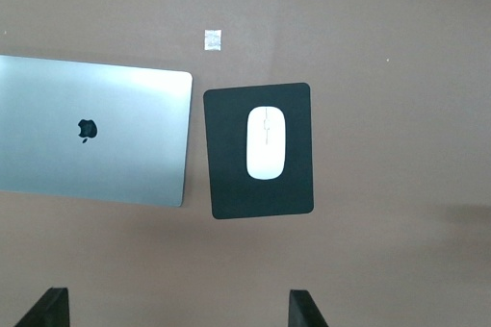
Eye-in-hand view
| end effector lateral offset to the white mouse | Right 0.10 m |
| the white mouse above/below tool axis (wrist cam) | Up 0.08 m |
